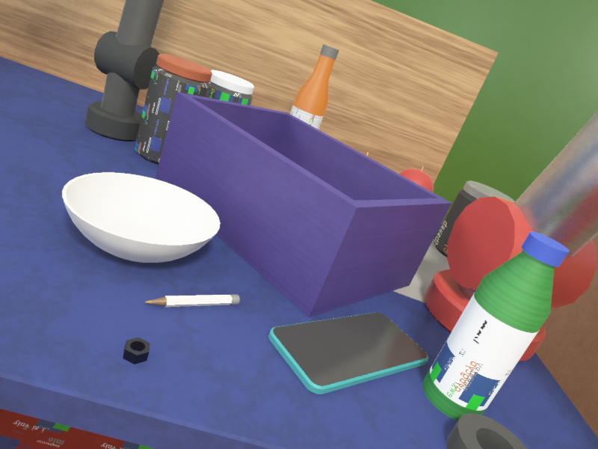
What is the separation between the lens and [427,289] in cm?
57.0

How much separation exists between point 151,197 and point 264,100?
549 millimetres

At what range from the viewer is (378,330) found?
1.500 feet

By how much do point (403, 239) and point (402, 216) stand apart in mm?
41

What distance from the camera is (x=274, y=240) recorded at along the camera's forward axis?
47.4cm

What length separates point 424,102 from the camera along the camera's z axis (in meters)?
0.994

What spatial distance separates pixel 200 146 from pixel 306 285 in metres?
0.218

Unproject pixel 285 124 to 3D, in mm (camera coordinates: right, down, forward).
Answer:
(-21, -152, 708)

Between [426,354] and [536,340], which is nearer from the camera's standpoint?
[426,354]

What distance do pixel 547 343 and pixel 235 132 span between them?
848mm

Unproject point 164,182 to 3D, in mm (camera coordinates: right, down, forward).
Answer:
(-147, -45, 508)

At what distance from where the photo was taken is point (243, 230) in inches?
19.86

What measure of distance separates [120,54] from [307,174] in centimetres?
38.9

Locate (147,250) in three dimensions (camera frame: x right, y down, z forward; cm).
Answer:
(-12.7, 2.2, 39.1)

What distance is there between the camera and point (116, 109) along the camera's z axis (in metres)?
0.694

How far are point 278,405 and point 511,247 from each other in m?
0.285

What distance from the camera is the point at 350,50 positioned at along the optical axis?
3.131 feet

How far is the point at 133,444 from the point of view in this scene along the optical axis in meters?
1.160

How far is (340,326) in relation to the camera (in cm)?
43.9

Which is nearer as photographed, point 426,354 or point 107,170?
point 426,354

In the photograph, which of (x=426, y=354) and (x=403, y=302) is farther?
(x=403, y=302)

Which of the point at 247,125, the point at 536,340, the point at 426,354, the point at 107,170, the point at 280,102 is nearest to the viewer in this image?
the point at 426,354

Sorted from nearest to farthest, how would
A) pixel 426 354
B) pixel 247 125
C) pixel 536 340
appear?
1. pixel 426 354
2. pixel 536 340
3. pixel 247 125
